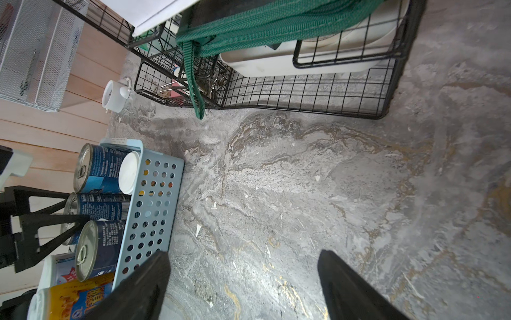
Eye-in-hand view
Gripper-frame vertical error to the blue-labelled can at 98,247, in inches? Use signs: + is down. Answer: 4.8
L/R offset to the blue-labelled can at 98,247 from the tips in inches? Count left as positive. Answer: 7.9
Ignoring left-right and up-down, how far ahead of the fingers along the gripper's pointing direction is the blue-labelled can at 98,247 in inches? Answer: 4.0
